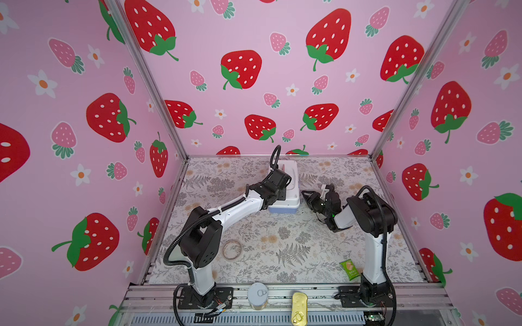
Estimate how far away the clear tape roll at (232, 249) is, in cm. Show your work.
Edges: (232, 239), (232, 259)
Physical size ≈ 8.3 cm
Size in the image = 259 - 239 = 20 px
Focal length ≈ 200 px
Depth = focal length * physical size / size in the image = 200 * 8.3 / 20 = 83.0 cm
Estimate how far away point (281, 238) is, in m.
0.911
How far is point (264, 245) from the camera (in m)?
0.890
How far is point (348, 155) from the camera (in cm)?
128.9
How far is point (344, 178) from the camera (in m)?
1.137
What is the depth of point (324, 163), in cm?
121.3
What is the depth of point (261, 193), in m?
0.633
